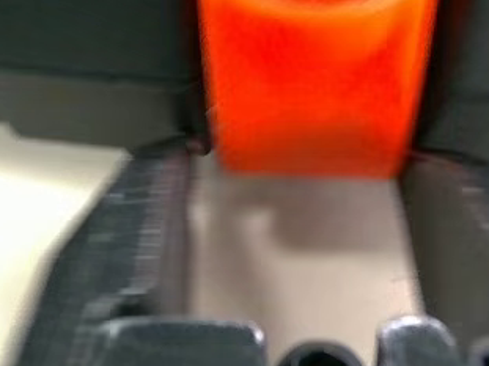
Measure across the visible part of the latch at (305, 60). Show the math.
Real span ≈ 2.9 cm
Opposite edges: (203, 60), (426, 62)
Apparent span = sqrt((426 - 203)^2 + (62 - 60)^2) = 223 px
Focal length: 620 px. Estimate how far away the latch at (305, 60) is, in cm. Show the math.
Depth = focal length * real span / apparent span = 620 * 2.9 / 223 = 8.1 cm
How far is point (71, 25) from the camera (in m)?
0.084
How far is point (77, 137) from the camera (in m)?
0.112
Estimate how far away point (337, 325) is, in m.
0.103
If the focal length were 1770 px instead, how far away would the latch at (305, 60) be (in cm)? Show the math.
Depth = focal length * real span / apparent span = 1770 * 2.9 / 223 = 23.0 cm
